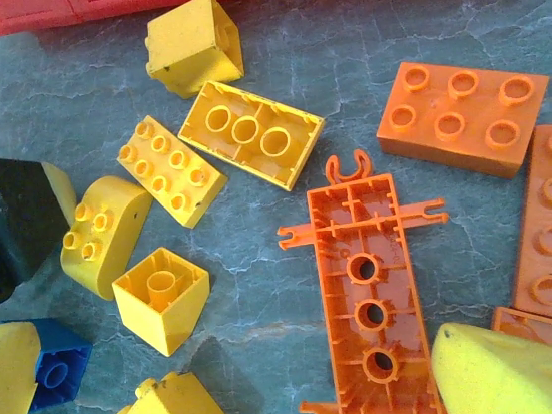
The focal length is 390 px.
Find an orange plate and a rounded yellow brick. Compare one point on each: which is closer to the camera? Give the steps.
Orange plate: pixel (461, 117), depth ≈ 13.3 cm
Rounded yellow brick: pixel (100, 234), depth ≈ 20.4 cm
Compare the depths: 13.3 < 20.4
Closer: orange plate
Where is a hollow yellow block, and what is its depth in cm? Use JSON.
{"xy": [248, 133], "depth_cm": 17.9}
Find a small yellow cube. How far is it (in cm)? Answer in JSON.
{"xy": [161, 295], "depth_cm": 17.3}
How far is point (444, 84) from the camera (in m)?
0.142
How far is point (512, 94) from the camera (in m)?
0.131
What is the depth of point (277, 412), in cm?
16.2
